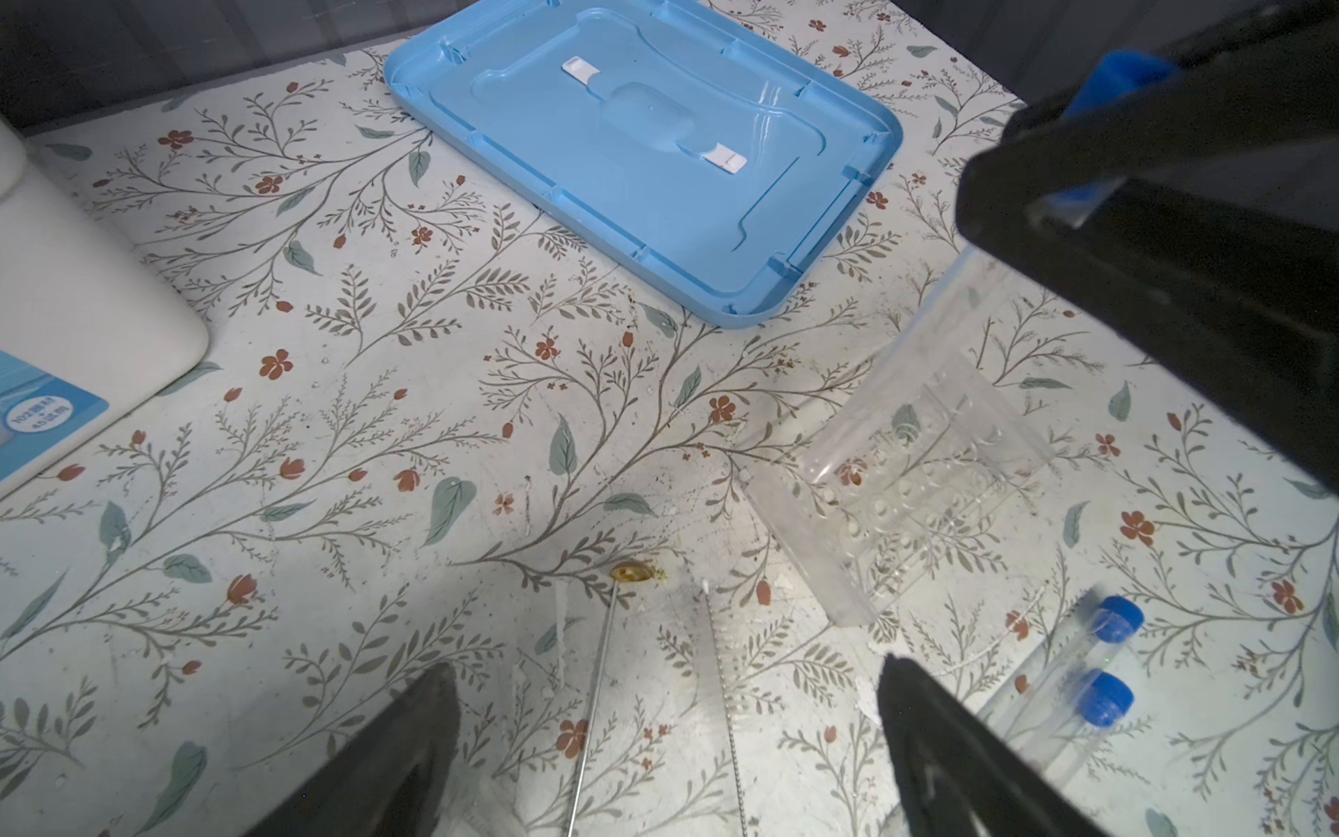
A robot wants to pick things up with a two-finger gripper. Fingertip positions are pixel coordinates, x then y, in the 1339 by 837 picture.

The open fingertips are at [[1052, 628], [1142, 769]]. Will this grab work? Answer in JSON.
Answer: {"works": true}

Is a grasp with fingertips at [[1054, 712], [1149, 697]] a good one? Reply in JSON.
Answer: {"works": true}

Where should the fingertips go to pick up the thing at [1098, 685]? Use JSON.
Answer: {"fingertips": [[1049, 713], [1147, 678]]}

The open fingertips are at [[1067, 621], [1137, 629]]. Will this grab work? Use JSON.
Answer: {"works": false, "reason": "slips"}

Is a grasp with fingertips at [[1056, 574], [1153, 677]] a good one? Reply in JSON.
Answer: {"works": true}

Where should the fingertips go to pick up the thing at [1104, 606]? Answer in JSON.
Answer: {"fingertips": [[1071, 591], [1135, 661]]}

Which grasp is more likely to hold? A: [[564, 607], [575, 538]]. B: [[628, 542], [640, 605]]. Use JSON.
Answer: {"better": "B", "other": "misses"}

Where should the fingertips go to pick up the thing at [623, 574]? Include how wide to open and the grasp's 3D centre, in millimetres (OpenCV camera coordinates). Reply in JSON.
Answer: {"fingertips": [[630, 607], [631, 538]], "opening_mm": 29, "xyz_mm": [-18, 68, 222]}

